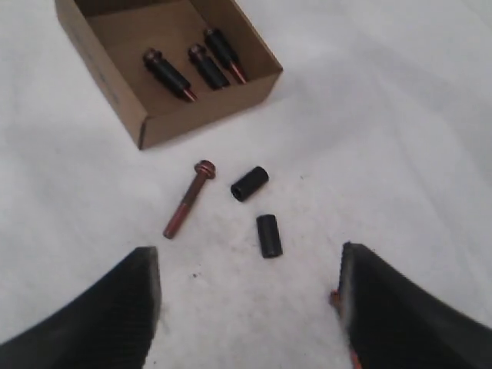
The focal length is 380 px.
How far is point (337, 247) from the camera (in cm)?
34.6
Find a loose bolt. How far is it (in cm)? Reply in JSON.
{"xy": [185, 204], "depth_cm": 30.8}
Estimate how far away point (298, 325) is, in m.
0.303
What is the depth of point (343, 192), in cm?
37.4
